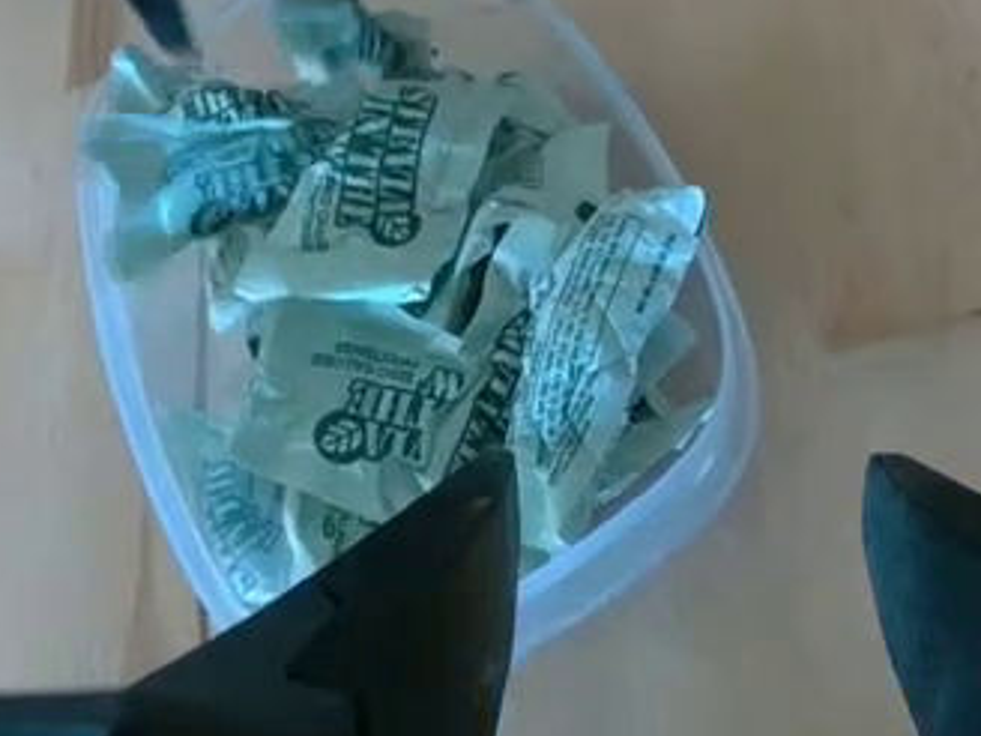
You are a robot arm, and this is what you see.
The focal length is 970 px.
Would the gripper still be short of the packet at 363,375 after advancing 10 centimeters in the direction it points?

no

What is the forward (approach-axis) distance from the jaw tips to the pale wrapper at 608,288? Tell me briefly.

Approximately 3.8 centimeters.

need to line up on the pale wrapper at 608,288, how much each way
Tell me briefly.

1.0 centimeters left and 1.2 centimeters up.

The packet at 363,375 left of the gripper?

yes

